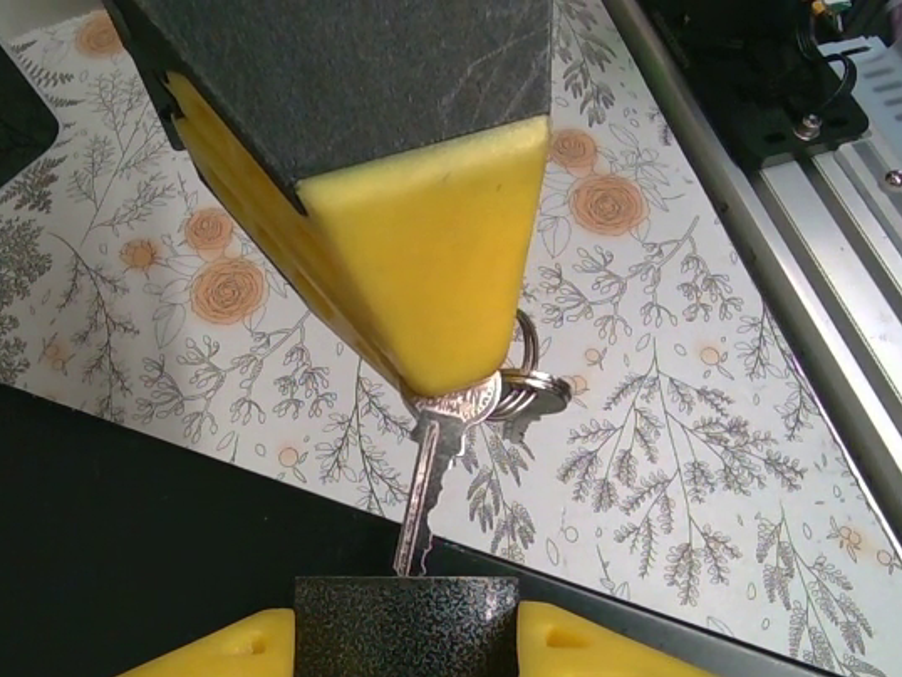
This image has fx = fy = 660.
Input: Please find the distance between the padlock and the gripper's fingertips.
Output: 1.0 cm
